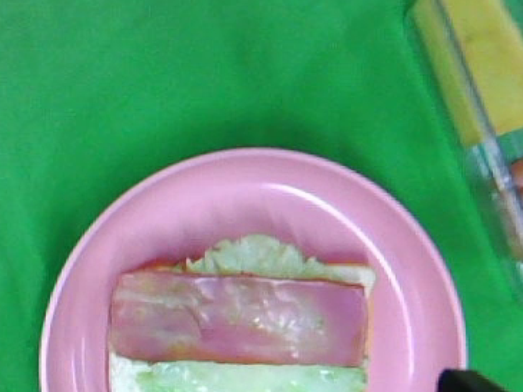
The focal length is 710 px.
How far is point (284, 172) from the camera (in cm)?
35.7
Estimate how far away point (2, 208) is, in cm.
36.7
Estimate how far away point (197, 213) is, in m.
0.364
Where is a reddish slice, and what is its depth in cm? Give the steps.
Location: (250, 319)
Edge pixels: (111, 315), (366, 321)
Span in pixels = √((366 − 111)² + (321 − 315)²) = 255 px
True span ≈ 12.6 cm
Depth = focal length × true span ÷ span in pixels = 710 × 12.6 ÷ 255 = 35.1 cm
